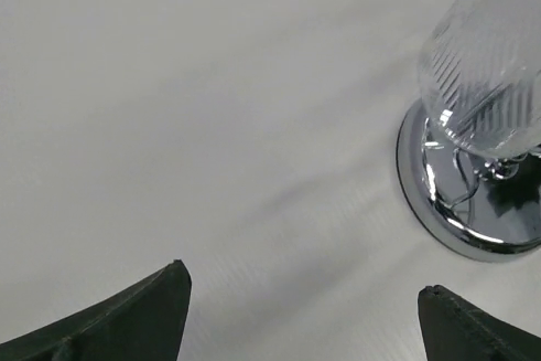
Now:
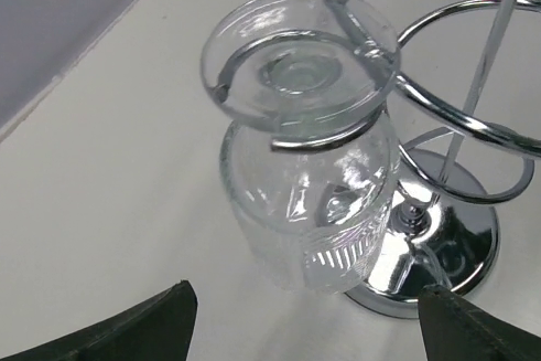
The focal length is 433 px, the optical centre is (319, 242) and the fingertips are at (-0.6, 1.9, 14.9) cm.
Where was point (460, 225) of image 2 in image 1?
[534, 187]
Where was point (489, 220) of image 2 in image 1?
out of view
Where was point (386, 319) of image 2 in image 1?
[420, 230]
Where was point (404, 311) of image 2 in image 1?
[442, 232]
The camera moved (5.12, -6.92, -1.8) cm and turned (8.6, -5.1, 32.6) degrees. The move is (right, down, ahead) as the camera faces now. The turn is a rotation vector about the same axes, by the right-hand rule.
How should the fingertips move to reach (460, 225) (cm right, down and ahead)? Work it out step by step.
Match in image 1: (534, 187)
Lens distortion: small
Corrected for the turn = (534, 187) rotated by (-8.6, 5.1, -32.6) degrees = (528, 129)
Parallax in y = 129 - 225 = -96 px
Pixels from centre = 129 - 242 = -113 px
Depth = (focal length · move down - pixels from centre · move ahead) / parallax = (433 · (-6.92) - (-113) · (-1.8)) / (-96) = (-2996.36 - 203.4) / (-96) = -3199.76 / (-96) = 33.3 cm
Right of the camera = (x - centre x) · depth / focal length = (460 - 319) · 33.3 / 433 = 10.8 cm
Down from the camera = (y - centre y) · depth / focal length = (225 - 242) · 33.3 / 433 = -1.3 cm
Offset = (right, down, depth) - fingertips = (10.8, -1.3, 33.3) - (-0.6, 1.9, 14.9) = (11.4, -3.2, 18.4) cm
If I closed now, would that point be between the fingertips? no
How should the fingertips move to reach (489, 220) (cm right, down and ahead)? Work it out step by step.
Match in image 1: out of view, so can't triangulate
Estimated depth ≈ 34.0 cm
Right of the camera ≈ 13.5 cm
Down from the camera ≈ -1.8 cm
Offset = (right, down, depth) - fingertips = (13.5, -1.8, 34.0) - (-0.6, 1.9, 14.9) = (14.1, -3.7, 19.1) cm
If I closed now, would that point be between the fingertips? no
